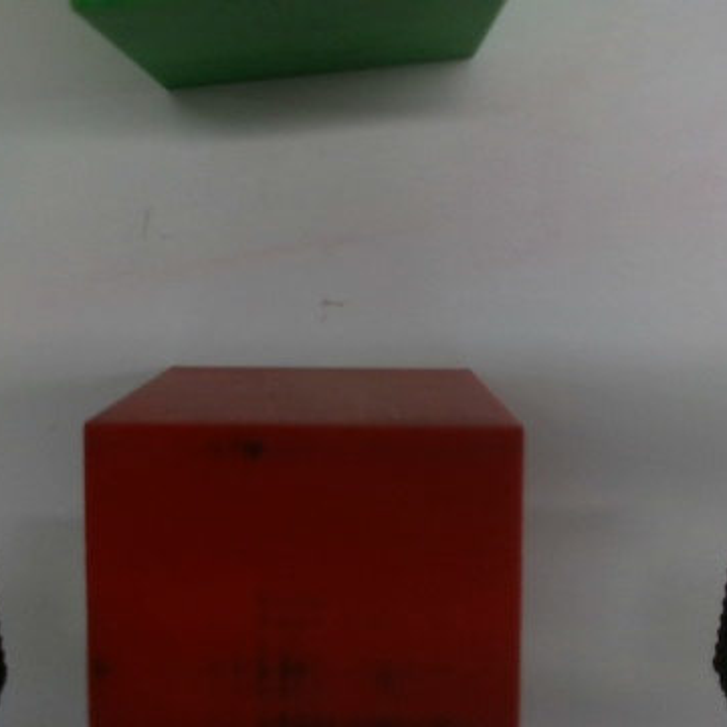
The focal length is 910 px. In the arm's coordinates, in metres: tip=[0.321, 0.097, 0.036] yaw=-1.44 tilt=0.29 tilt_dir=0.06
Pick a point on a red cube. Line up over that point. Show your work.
Red cube: at (301, 546)
Spot straight below the gripper: (370, 614)
Gap right in the picture ~ -0.008 m
Gap up in the picture ~ 0.015 m
Picture right, in the arm's axes = (cos(yaw), sin(yaw)) = (cos(-1.44), sin(-1.44)) = (0.130, -0.991)
Picture up, in the arm's axes = (-sin(yaw), cos(yaw)) = (0.991, 0.130)
Move = gap right * picture right + gap up * picture up = -0.008 * (0.130, -0.991) + 0.015 * (0.991, 0.130) = (0.014, 0.010) m
Goal = tip + move = (0.321, 0.097) + (0.014, 0.010) = (0.335, 0.107) m
Distance to move = sqrt(0.014**2 + 0.010**2) = 0.017 m
Lined up to begin with (within 0.02 m)? 0.017 < 0.02, so yes
